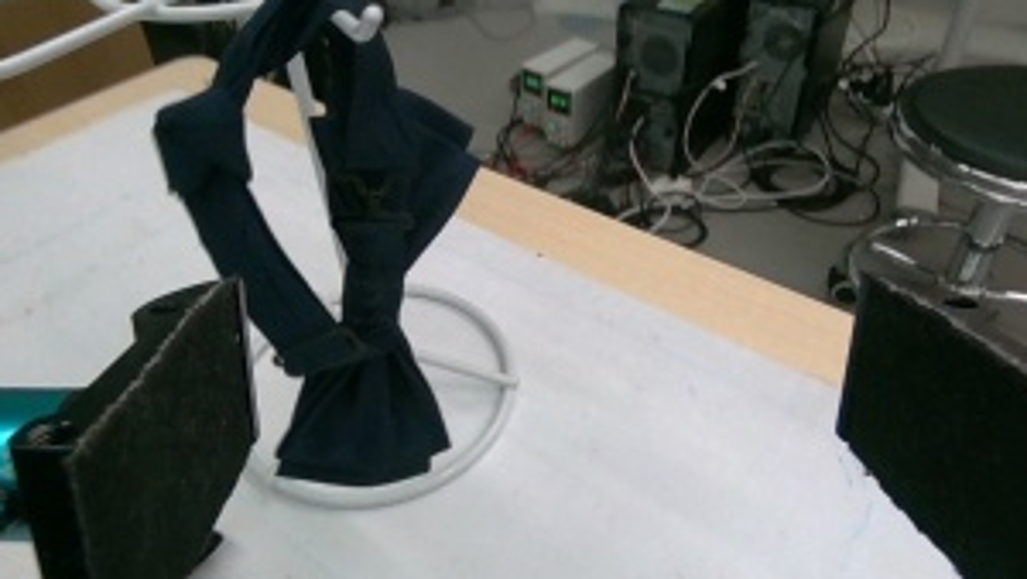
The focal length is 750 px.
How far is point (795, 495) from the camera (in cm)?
29.3
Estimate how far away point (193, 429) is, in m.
0.083
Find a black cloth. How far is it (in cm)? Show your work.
Location: (364, 436)
Edge pixels: (263, 9), (433, 454)
Size in pixels = √((433 - 263)² + (454 - 9)²) = 476 px
Physical size ≈ 12.7 cm
Depth = focal length × physical size / size in pixels = 750 × 12.7 / 476 = 20.0 cm
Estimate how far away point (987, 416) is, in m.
0.074
